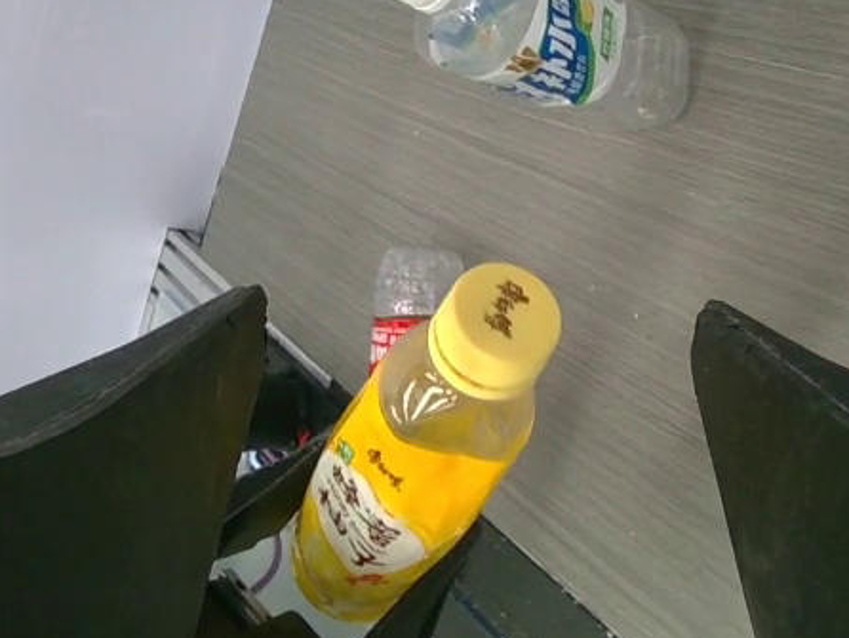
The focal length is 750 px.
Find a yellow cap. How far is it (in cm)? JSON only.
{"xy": [495, 328], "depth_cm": 18.3}
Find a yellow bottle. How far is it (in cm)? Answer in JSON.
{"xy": [412, 465], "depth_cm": 21.4}
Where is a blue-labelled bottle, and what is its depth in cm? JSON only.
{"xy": [513, 18], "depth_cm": 32.0}
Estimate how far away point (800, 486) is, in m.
0.096
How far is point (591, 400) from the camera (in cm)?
45.5
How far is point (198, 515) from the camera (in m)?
0.115
